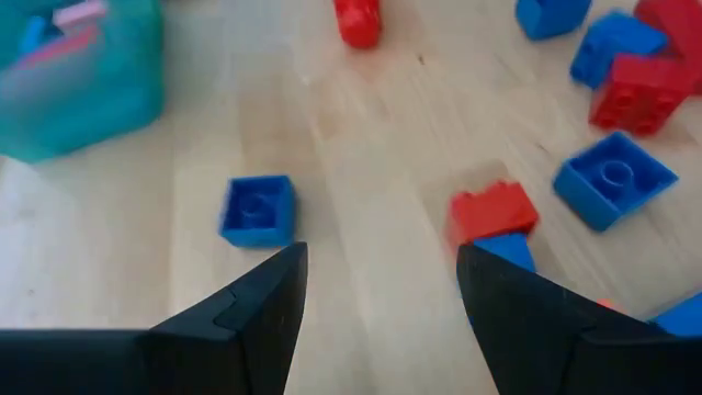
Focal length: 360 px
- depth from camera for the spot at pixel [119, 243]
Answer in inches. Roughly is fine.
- 8 in.
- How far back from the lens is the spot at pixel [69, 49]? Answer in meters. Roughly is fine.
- 0.20 m.
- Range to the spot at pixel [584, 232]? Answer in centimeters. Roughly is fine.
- 17 cm.
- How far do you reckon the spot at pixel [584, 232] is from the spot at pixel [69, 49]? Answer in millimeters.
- 288 mm.
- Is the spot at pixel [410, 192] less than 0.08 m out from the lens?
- No.
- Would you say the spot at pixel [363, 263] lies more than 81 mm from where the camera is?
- Yes.
